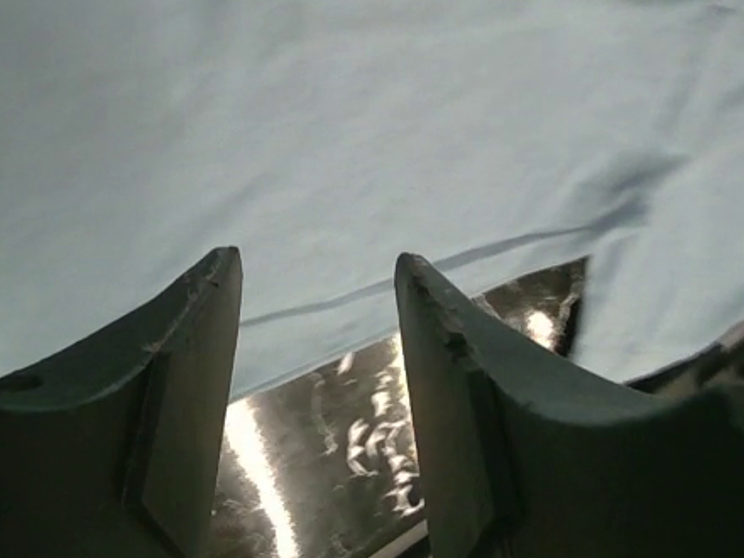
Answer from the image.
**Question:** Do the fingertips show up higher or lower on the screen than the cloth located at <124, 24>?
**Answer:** Lower

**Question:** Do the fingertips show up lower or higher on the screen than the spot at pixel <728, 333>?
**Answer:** Higher

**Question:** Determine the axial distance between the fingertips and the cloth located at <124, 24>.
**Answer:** 0.089 m

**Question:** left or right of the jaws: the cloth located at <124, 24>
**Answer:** Left

